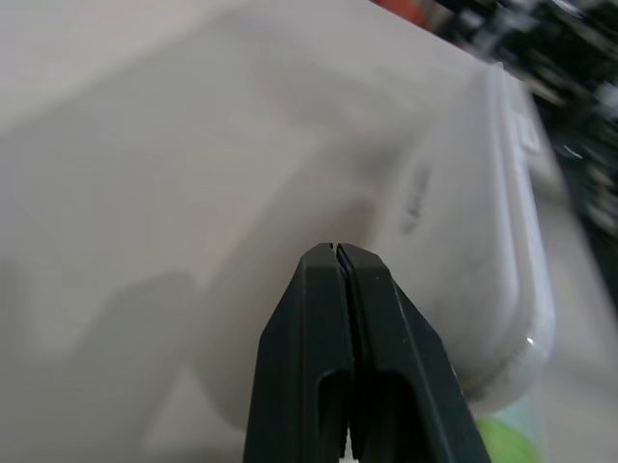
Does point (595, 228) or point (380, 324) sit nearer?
point (380, 324)

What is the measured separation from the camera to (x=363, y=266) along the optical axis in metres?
0.078

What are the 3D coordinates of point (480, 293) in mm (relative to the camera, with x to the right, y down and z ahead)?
(38, 13, 83)

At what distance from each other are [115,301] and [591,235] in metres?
0.363

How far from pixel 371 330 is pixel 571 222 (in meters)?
0.343

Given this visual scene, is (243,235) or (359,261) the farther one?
(243,235)

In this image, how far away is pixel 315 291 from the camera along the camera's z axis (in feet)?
0.226

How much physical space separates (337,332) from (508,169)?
0.267ft

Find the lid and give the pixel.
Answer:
(463,213)

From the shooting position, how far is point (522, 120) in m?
0.155

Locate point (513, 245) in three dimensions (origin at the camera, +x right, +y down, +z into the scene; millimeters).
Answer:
(47, 3, 87)

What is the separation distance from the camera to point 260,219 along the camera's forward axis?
0.191m

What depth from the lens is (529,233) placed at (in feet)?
0.296

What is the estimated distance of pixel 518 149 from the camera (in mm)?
121

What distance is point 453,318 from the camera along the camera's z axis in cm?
8.6

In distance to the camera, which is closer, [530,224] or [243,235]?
[530,224]

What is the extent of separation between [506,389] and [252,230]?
132mm

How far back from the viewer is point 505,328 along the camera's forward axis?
2.94 inches
